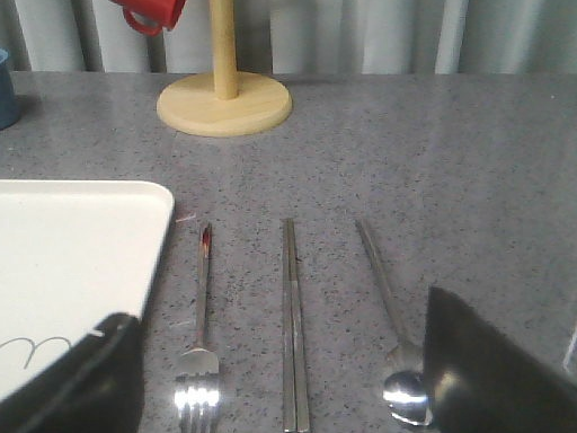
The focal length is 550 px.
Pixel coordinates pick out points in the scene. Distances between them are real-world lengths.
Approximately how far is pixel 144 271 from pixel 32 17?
1.484 ft

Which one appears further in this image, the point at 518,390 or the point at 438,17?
the point at 438,17

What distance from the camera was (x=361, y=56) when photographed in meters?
0.69

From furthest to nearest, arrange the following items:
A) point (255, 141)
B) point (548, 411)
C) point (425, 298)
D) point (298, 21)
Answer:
point (298, 21), point (255, 141), point (425, 298), point (548, 411)

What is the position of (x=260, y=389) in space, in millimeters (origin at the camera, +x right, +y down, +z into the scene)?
(-16, 97, 317)

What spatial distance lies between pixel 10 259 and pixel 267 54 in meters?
0.42

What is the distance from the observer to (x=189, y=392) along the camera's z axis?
1.029 feet

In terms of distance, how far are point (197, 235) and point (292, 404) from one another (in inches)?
6.53

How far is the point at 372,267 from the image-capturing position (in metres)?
0.40

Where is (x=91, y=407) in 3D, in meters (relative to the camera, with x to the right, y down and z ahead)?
(-0.031, 0.031, 0.090)

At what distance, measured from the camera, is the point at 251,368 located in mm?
329

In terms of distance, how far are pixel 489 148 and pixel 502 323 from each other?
0.764 ft

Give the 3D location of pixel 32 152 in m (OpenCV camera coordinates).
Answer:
(-0.245, -0.061, 0.526)

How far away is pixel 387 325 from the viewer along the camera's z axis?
0.36 m

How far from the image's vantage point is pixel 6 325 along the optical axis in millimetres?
352

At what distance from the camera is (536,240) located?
428mm

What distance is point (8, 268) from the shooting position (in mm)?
393

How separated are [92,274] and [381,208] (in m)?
0.23

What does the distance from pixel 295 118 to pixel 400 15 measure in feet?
0.62

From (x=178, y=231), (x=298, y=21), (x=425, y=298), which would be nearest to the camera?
(x=425, y=298)

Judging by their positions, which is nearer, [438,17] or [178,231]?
[178,231]

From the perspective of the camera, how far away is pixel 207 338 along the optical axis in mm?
347

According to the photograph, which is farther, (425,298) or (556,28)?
(556,28)
